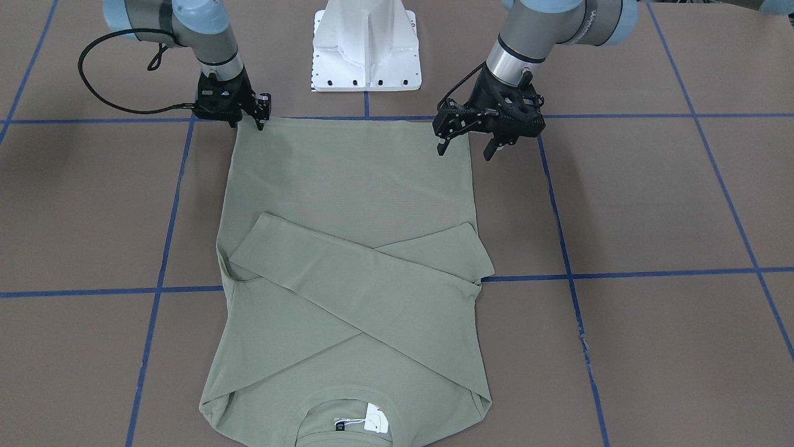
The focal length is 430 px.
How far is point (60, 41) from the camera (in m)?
1.058
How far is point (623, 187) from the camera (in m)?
0.957
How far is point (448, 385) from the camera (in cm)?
75.7
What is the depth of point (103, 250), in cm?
83.8
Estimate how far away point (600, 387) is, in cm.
77.2
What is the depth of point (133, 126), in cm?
96.6
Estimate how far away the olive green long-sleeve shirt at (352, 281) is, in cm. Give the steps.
Edge pixels: (218, 281), (485, 281)
Actual size ≈ 51.0 cm
Size in pixels = 485 − 218 = 267 px
Depth = focal length × actual size ÷ size in pixels = 430 × 51.0 ÷ 267 = 82.1 cm
